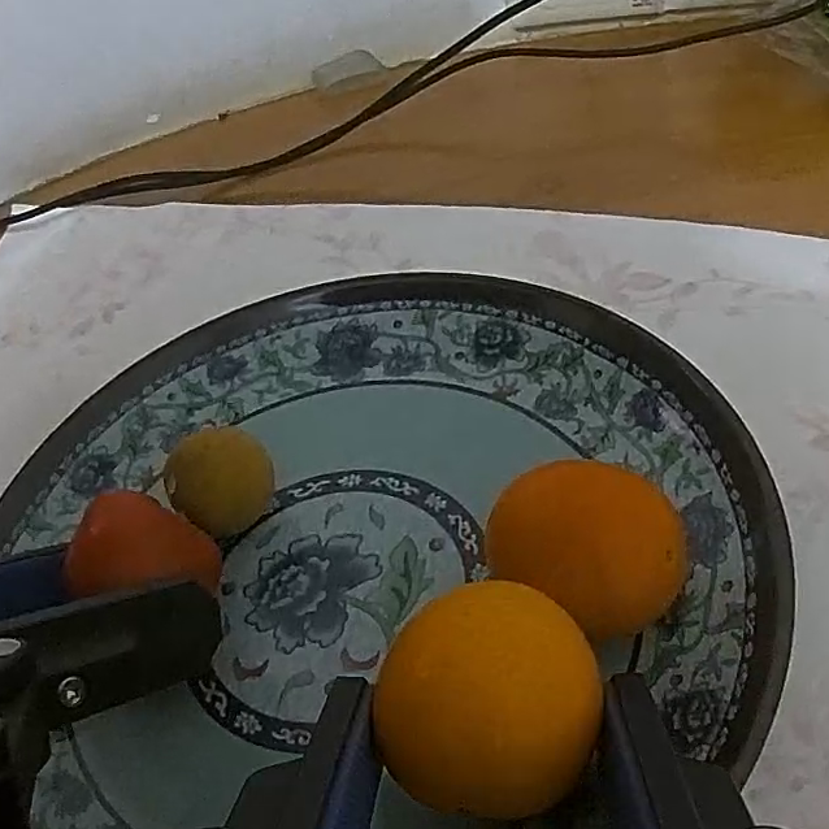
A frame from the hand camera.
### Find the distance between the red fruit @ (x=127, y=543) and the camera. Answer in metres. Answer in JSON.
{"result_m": 0.14}

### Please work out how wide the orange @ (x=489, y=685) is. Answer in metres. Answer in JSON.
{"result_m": 0.03}

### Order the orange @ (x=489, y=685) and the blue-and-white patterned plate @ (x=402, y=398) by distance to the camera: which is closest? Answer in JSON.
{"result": "orange"}

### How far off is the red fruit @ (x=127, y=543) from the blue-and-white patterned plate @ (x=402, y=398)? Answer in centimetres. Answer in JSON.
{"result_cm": 8}

